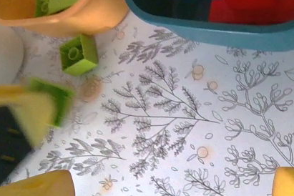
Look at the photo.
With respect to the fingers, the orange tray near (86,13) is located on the left.
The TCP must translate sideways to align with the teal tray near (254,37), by 2.0 inches right.
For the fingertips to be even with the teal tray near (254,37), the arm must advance 3.7 inches.
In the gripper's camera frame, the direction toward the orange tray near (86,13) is up.
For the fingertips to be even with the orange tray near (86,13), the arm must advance 7.2 inches.
